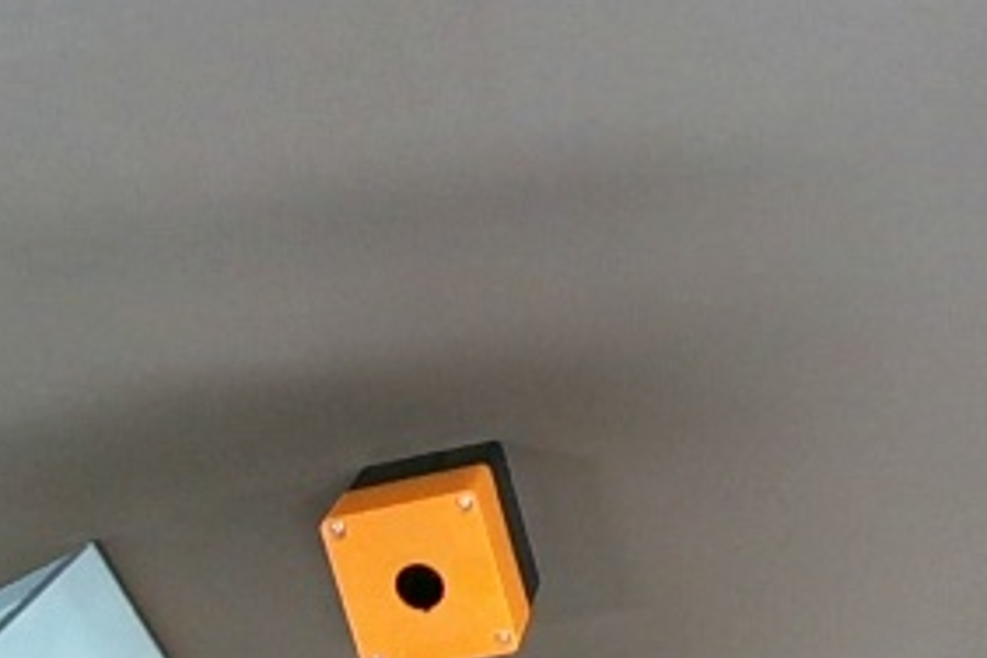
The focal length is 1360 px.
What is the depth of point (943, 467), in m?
0.638
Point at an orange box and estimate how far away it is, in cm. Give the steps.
Position in the image: (425, 540)
Endpoints: (336, 590), (525, 537)
Span in the image = √((525 - 336)² + (590 - 537)²) = 196 px
Actual span ≈ 8.6 cm
Depth = focal length · actual span / span in the image = 1360 · 8.6 / 196 = 59.7 cm
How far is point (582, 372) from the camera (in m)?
0.638
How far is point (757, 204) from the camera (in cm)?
61.9
